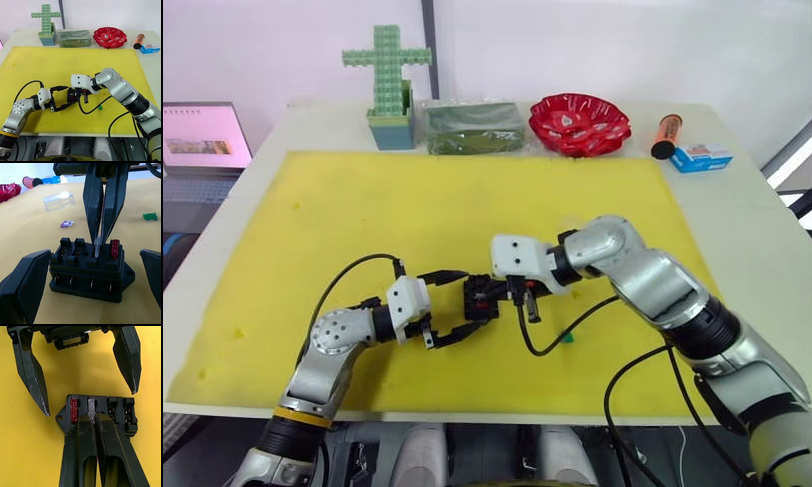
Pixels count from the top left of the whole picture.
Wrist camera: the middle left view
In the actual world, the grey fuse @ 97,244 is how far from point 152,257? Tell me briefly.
Straight-line distance, the grey fuse @ 97,244 to point 152,257: 0.04 m.
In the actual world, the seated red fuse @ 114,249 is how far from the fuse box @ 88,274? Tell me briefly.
Straight-line distance, the seated red fuse @ 114,249 to the fuse box @ 88,274: 0.03 m.
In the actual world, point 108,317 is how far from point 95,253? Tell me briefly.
Straight-line distance, point 108,317 to point 95,253: 0.05 m.
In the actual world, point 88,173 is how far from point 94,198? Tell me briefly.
Straight-line distance, point 88,173 to point 94,198: 0.03 m.
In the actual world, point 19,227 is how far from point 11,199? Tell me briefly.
Straight-line distance, point 19,227 to point 11,199: 0.25 m.
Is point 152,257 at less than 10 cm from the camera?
yep
